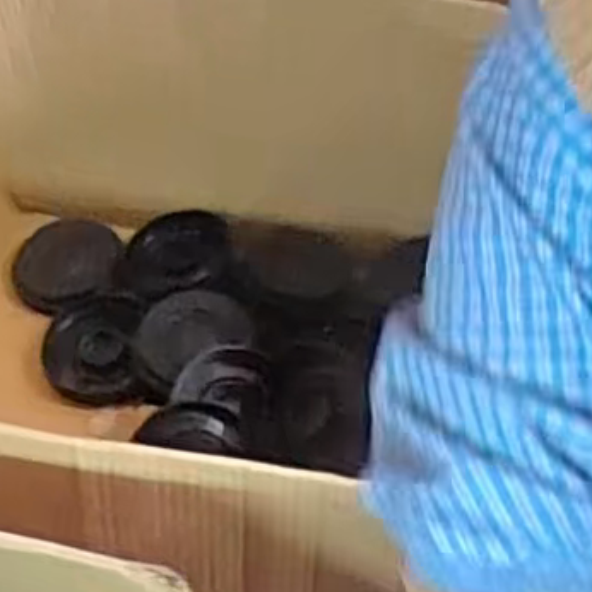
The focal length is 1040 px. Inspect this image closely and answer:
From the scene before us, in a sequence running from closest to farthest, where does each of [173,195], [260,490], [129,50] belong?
[260,490]
[129,50]
[173,195]

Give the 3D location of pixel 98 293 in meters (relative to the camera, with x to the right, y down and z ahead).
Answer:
(-0.209, -0.003, 1.100)

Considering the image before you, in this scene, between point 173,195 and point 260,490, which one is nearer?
point 260,490

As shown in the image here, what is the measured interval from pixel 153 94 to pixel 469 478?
881 mm

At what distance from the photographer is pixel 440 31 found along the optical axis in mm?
992

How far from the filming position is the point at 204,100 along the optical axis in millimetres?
1116

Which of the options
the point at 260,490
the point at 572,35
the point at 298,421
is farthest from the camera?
the point at 298,421

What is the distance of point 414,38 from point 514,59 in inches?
29.37

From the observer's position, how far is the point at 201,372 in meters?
1.002

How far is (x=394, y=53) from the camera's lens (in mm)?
1034

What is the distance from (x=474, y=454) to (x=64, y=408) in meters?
0.798

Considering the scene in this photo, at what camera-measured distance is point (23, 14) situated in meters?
0.983

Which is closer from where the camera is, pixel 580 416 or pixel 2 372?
pixel 580 416

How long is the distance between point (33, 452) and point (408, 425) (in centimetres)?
39.7

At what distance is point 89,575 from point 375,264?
21.96 inches

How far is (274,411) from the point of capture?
0.951 meters

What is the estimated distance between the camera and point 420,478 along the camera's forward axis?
0.298 m

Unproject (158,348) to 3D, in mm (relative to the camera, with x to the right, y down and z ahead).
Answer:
(-139, 52, 1057)

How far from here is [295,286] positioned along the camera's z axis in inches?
42.17

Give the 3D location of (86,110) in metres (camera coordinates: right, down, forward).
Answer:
(-0.226, -0.200, 1.110)

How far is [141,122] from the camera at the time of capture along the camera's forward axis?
1.137 metres

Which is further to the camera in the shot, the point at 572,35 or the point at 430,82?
the point at 430,82

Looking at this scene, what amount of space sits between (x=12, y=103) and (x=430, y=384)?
0.877m
